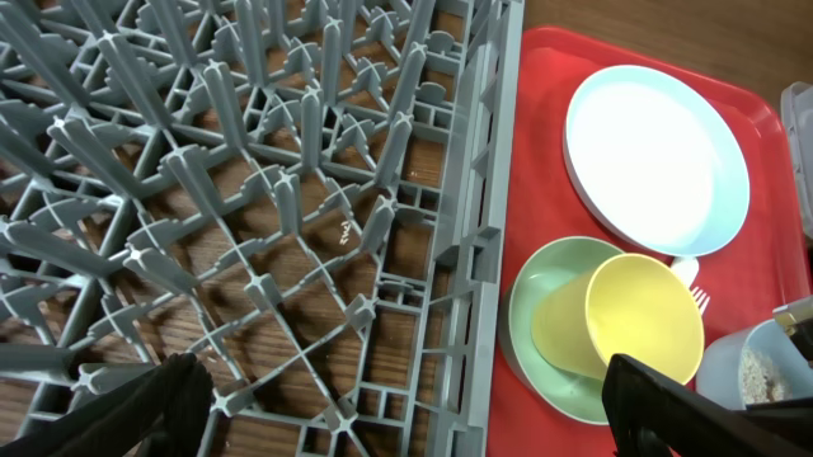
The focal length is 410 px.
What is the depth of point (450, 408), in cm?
21.1
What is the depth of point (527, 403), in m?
0.288
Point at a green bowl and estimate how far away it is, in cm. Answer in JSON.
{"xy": [574, 254], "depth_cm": 29.8}
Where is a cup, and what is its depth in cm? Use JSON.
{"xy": [623, 311], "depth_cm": 27.2}
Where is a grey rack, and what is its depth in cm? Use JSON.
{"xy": [140, 97], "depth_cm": 24.5}
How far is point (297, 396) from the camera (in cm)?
25.7
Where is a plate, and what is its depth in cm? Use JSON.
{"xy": [653, 154], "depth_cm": 38.1}
